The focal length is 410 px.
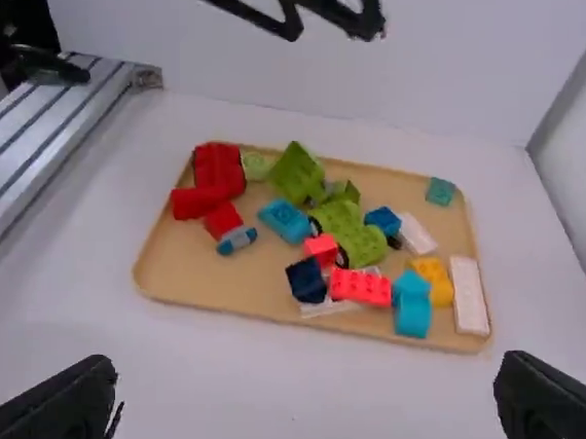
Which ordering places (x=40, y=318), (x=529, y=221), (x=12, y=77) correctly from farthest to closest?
(x=12, y=77) > (x=529, y=221) > (x=40, y=318)

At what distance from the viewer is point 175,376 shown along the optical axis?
357 millimetres

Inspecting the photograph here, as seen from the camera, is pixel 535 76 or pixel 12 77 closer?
pixel 535 76

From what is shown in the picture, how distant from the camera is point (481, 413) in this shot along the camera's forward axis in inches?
14.13

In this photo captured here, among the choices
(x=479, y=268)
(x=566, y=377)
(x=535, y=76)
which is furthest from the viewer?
(x=535, y=76)

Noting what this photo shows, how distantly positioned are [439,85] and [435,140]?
0.09 meters

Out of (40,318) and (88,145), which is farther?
(88,145)

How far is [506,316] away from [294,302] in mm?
237

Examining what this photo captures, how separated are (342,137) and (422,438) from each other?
445 mm

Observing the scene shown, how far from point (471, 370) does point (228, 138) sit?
1.458 feet

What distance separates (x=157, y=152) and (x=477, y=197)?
46.0 centimetres

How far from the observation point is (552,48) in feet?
1.85

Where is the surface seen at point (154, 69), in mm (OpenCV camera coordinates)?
(-224, -243, 663)

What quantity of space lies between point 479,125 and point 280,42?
0.35 metres

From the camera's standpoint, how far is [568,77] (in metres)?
0.59

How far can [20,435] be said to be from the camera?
0.216 feet

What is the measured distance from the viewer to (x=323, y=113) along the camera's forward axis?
2.245ft

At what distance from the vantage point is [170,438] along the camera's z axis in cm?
32.2

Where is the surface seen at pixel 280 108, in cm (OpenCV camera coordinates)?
(-2.1, -18.7, 68.6)

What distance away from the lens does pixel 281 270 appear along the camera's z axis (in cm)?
44.5

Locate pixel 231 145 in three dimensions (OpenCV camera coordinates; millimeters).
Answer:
(-83, -100, 553)

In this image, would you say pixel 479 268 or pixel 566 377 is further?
pixel 479 268

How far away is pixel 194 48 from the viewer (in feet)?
2.08
